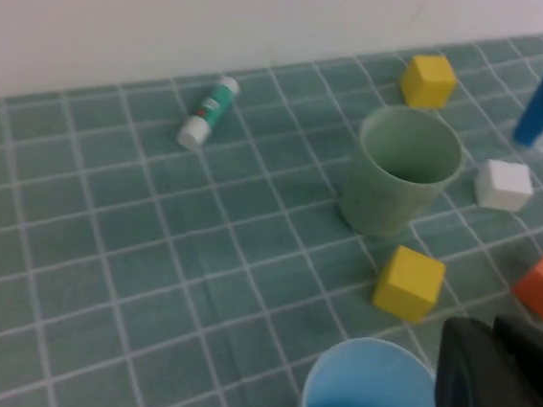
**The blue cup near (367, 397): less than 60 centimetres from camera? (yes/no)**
yes

